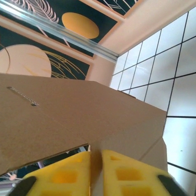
distance point (x=112, y=55) and the paper box seen at (x=44, y=118) 805 mm or so.
How far does the camera sit from point (x=3, y=101)? I'd say 114 mm.
How far away from the viewer does point (x=9, y=120) sit? I'd say 93 mm.
From the camera, how far is point (x=50, y=178)? The depth is 62 mm.
the depth at the paper box seen at (x=44, y=118)? I'd estimate 106 mm.
I want to know how far point (x=50, y=178) is from point (x=9, y=120). roughly 49 mm
